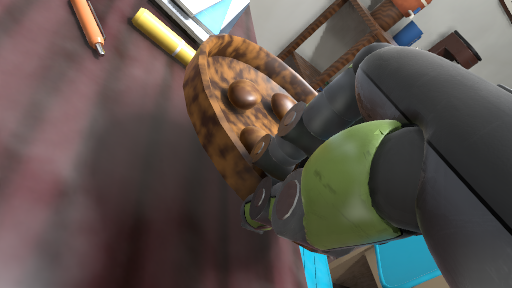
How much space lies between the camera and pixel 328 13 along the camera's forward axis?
235.5 centimetres

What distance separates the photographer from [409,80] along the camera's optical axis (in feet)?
0.328

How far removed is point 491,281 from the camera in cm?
6.2

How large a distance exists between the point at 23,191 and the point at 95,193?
0.035 m

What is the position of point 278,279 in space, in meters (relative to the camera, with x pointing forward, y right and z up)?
(0.269, 0.015, -0.092)

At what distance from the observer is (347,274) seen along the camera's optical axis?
1.774m

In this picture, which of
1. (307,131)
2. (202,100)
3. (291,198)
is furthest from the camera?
(202,100)

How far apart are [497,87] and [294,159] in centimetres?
8.4

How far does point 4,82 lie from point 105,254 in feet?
0.341

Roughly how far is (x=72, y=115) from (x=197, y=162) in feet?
0.297

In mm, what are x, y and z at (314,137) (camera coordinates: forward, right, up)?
(155, 23, 3)

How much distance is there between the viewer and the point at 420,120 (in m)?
0.088

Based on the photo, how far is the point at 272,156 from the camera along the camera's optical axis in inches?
6.49

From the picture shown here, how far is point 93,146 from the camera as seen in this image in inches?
8.74

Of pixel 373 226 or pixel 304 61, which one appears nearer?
pixel 373 226

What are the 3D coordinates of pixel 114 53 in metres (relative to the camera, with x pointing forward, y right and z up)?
(0.291, -0.104, 0.066)

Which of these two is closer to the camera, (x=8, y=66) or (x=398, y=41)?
(x=8, y=66)

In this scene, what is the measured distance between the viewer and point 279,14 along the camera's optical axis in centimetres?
235.7

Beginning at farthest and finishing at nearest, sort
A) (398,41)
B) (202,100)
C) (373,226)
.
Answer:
(398,41), (202,100), (373,226)

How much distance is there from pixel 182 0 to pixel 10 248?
0.289 metres

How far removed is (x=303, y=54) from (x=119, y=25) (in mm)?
2372

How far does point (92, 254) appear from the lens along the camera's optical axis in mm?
182

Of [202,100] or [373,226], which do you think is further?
[202,100]
